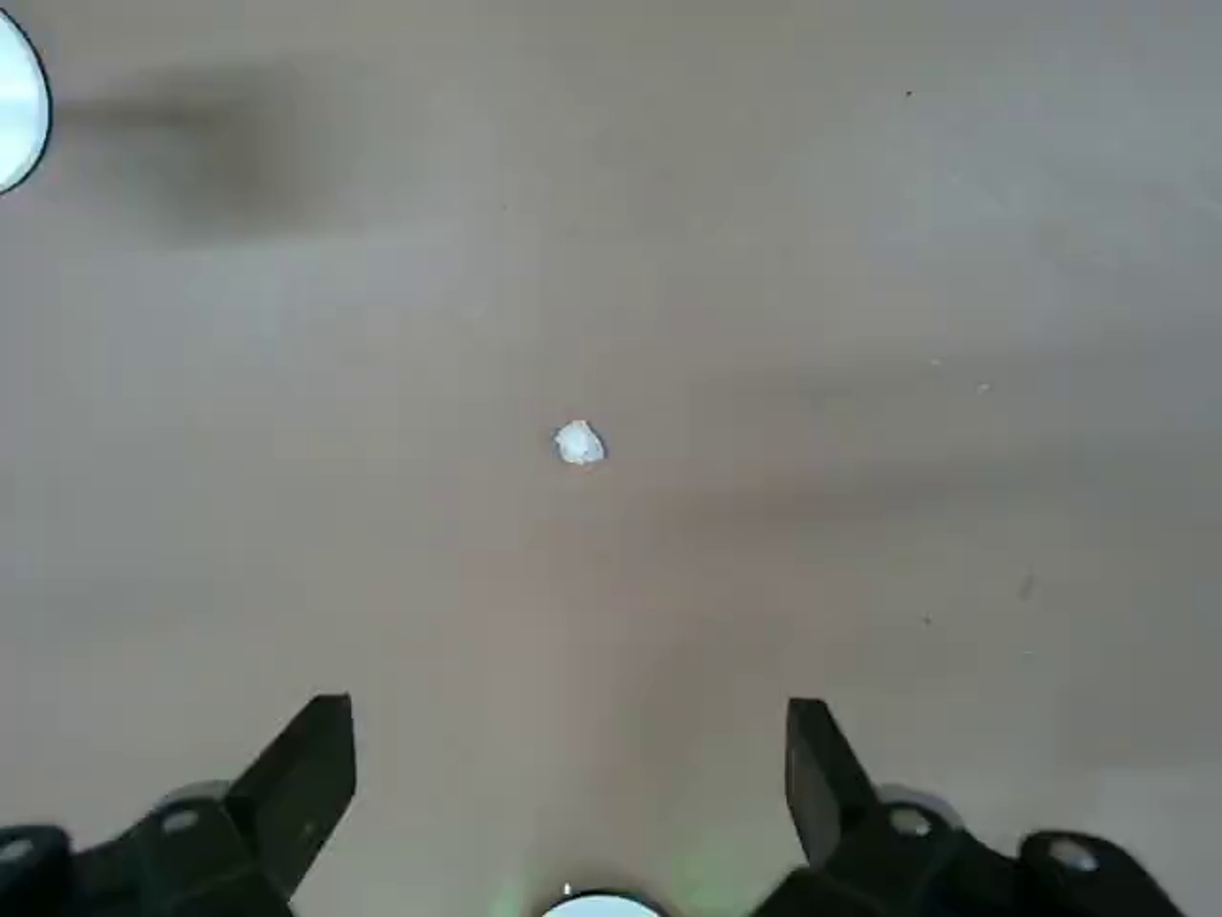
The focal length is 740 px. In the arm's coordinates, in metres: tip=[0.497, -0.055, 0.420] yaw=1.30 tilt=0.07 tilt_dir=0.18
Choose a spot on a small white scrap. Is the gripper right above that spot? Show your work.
Small white scrap: at (579, 447)
Going straight down, the gripper lands at: (596, 432)
Offset right in the image ~ -0.012 m
Offset up in the image ~ -0.012 m
Image right, in the arm's axes = (cos(yaw), sin(yaw)) = (cos(1.30), sin(1.30)) = (0.267, 0.964)
Image up, in the arm's axes = (-sin(yaw), cos(yaw)) = (-0.964, 0.267)
Move = offset right * image right + offset up * image up = -0.012 * (0.267, 0.964) + (-0.012) * (-0.964, 0.267) = (0.008, -0.015) m
Goal = tip + move = (0.497, -0.055) + (0.008, -0.015) = (0.505, -0.070) m
Length of the move = sqrt(0.008**2 + (-0.015)**2) = 0.017 m
Lined up (within 0.02 m)? 0.017 < 0.02, so yes
